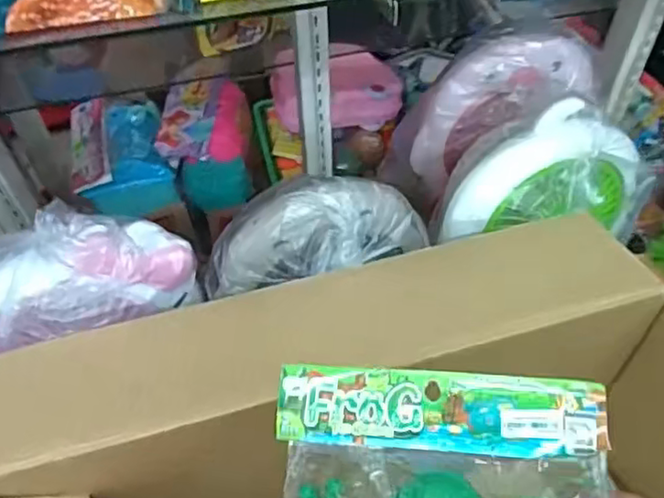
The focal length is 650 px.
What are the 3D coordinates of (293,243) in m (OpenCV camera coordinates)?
(-0.038, -0.006, 0.641)

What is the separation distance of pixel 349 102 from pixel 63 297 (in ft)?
2.11

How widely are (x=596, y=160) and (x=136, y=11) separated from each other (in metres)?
0.49

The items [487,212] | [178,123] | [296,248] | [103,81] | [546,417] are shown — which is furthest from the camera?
[103,81]

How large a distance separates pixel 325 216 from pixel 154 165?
57.2 centimetres

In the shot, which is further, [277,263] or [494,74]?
[494,74]

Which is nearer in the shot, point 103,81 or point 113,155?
point 113,155

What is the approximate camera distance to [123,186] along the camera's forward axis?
1.07 metres

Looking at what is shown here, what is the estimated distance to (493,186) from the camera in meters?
0.71

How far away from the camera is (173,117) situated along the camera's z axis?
1.08 m

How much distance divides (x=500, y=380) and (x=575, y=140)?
397 millimetres

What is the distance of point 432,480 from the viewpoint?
0.36m

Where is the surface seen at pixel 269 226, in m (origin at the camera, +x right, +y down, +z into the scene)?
(-0.061, -0.022, 0.641)

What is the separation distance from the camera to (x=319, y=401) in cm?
39.7

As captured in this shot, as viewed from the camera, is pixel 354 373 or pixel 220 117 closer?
pixel 354 373

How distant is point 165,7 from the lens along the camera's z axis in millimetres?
418

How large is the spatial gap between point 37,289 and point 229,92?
61.0cm

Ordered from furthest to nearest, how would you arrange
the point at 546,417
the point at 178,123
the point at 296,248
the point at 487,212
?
the point at 178,123
the point at 487,212
the point at 296,248
the point at 546,417

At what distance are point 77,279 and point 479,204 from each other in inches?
16.46

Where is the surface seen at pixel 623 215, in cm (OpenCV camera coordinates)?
(34.6, -4.0, 77.3)

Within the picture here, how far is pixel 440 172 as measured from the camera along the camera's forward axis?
0.86 meters

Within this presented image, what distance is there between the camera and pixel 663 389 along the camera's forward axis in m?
0.69

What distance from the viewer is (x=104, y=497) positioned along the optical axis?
57.8 cm
